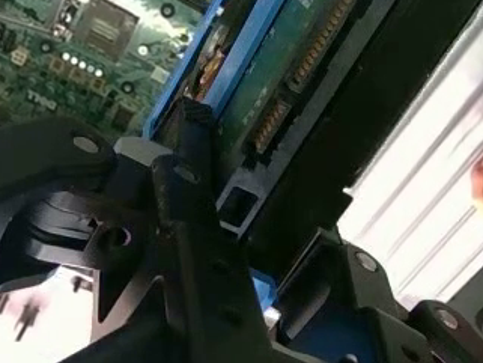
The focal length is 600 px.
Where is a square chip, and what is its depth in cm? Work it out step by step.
Pixel: (104, 27)
Edges: (81, 15), (129, 40)
Span in pixels = √((129 - 81)² + (40 - 15)²) = 54 px
True span ≈ 4.2 cm
Depth = focal length × true span / span in pixels = 600 × 4.2 / 54 = 46.7 cm
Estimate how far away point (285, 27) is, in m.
0.137
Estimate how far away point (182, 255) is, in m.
0.089
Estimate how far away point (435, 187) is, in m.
0.580
